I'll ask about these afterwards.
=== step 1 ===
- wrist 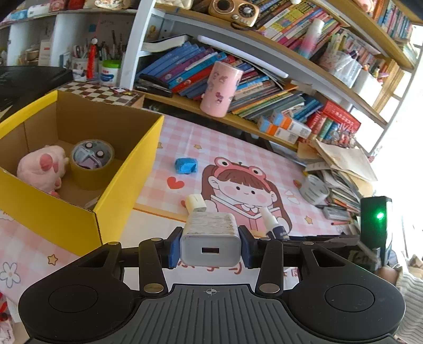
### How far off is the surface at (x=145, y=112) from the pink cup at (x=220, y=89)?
11.9 inches

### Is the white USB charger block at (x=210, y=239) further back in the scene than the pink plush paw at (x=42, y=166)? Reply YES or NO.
NO

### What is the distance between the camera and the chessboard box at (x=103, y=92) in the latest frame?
17.7 inches

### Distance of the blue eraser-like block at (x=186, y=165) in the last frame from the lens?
14.9 inches

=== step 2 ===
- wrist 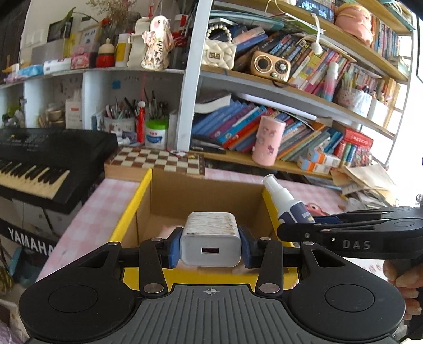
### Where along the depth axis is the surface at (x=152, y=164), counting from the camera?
20.6 inches

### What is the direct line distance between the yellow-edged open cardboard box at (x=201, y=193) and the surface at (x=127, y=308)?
13.4 inches

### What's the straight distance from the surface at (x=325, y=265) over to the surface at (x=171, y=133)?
26.2 inches

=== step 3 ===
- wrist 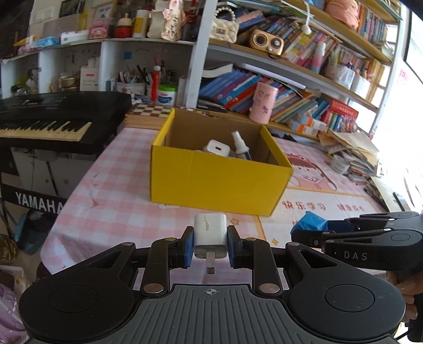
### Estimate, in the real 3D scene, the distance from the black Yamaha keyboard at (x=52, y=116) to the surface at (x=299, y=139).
42.8 inches

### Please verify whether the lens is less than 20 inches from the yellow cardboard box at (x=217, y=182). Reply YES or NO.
YES

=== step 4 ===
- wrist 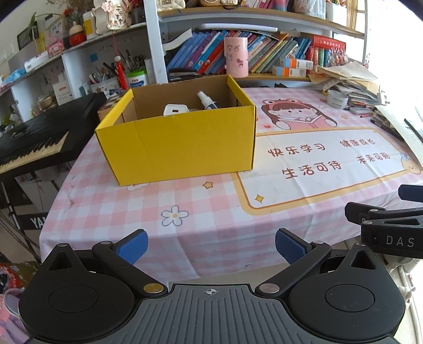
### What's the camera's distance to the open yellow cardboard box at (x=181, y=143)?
11.0 inches

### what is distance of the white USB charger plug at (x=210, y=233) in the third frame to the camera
4.8 inches

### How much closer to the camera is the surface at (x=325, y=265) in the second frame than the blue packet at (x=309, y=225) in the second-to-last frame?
4.7 inches

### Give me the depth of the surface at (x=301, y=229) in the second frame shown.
6.1 inches

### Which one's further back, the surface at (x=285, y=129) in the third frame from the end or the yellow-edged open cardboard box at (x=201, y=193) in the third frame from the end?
the surface at (x=285, y=129) in the third frame from the end

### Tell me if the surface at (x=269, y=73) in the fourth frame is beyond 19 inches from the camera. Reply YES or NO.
YES

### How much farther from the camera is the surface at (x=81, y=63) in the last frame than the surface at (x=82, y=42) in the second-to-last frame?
4.7 inches

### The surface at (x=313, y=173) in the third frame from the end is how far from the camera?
28.1 inches

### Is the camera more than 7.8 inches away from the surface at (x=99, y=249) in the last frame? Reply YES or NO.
NO

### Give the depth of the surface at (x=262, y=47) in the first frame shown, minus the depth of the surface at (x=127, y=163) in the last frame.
8.2 inches

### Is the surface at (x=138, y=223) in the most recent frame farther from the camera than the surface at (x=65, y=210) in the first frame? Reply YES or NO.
YES

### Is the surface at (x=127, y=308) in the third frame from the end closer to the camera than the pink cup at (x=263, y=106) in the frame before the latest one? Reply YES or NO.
YES

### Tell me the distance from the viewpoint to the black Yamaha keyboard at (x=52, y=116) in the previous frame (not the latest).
20.0 inches

